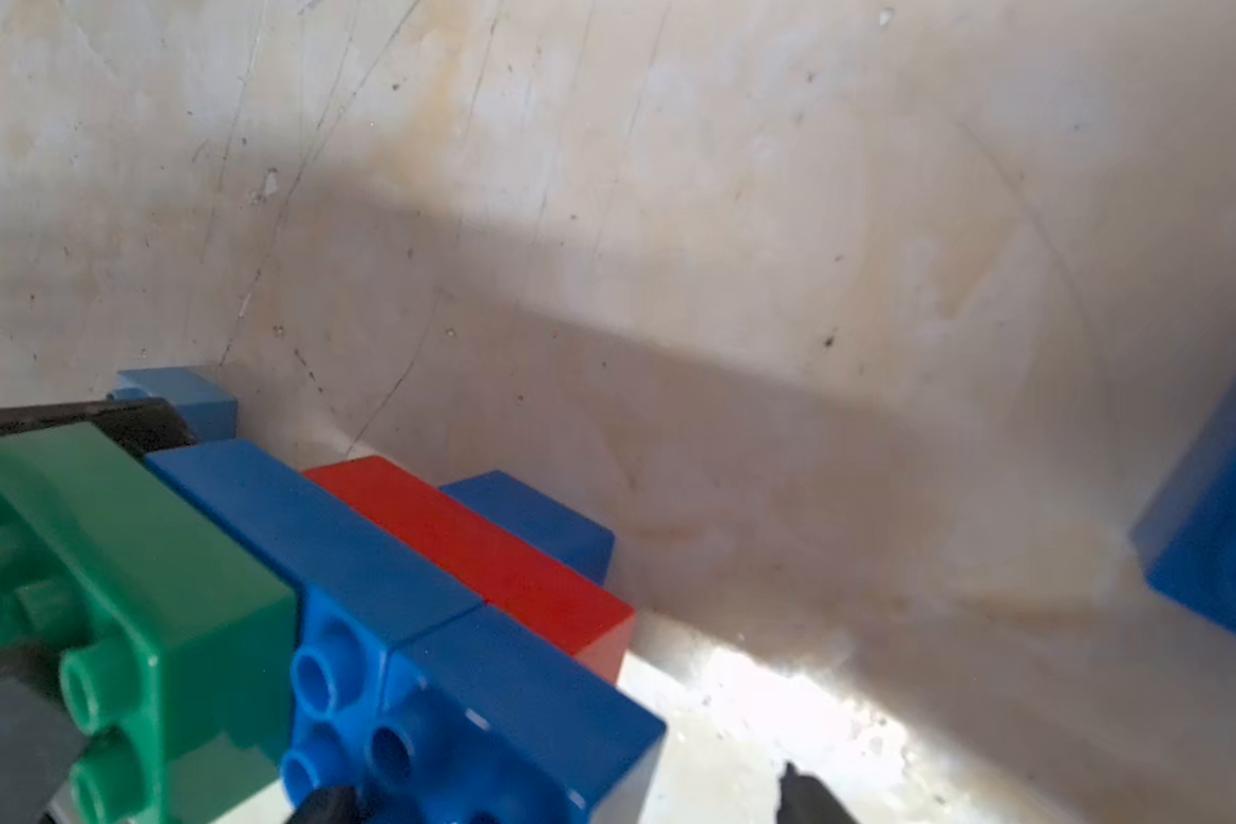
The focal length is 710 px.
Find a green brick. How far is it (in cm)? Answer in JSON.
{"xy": [104, 570], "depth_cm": 9.5}
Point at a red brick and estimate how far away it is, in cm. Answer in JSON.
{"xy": [499, 566], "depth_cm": 12.0}
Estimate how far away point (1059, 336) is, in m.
0.097
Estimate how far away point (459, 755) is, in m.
0.086
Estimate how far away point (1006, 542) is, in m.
0.103
